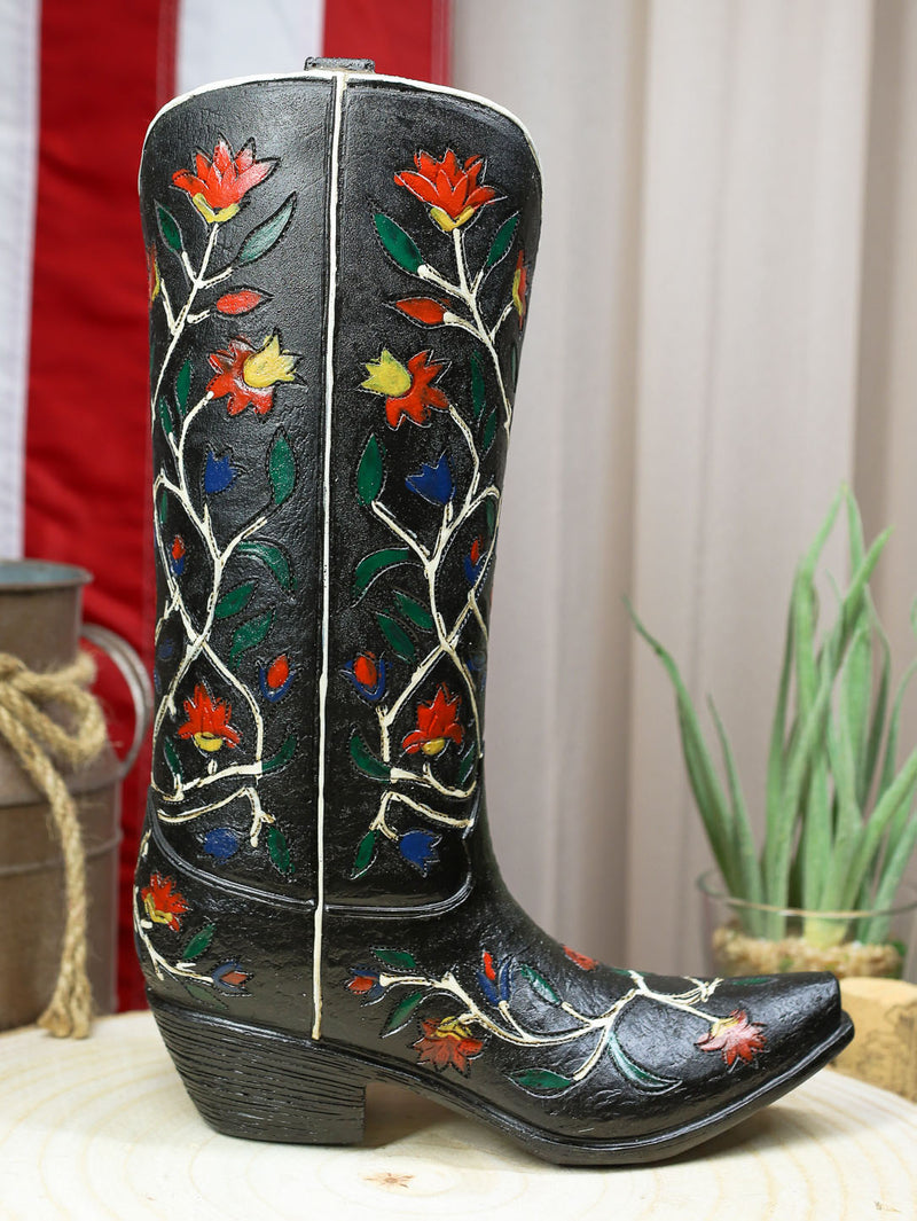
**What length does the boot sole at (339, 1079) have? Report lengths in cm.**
approximately 15.4cm

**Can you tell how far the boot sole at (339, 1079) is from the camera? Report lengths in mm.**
approximately 462mm

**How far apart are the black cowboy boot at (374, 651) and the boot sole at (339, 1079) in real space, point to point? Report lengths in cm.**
approximately 10.4cm

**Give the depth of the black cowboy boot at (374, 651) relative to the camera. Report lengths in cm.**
approximately 44.6cm

